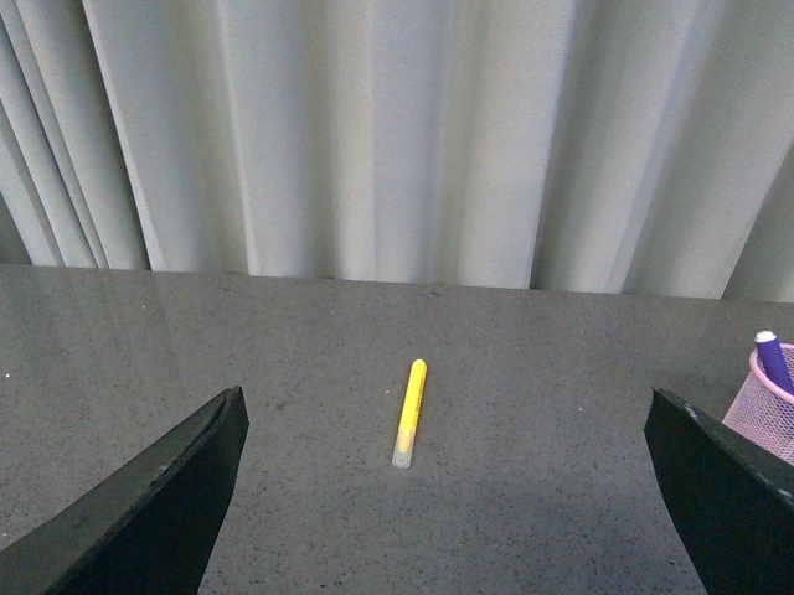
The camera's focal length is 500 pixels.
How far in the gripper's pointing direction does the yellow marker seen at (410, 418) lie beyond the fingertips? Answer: 26.1 centimeters
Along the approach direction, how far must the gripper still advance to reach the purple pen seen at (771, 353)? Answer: 24.9 centimeters
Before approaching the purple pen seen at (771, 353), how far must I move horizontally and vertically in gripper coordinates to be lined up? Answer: right 29.8 centimeters, down 16.6 centimeters
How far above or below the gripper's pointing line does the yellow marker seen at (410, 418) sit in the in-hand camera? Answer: down 24.5 centimeters
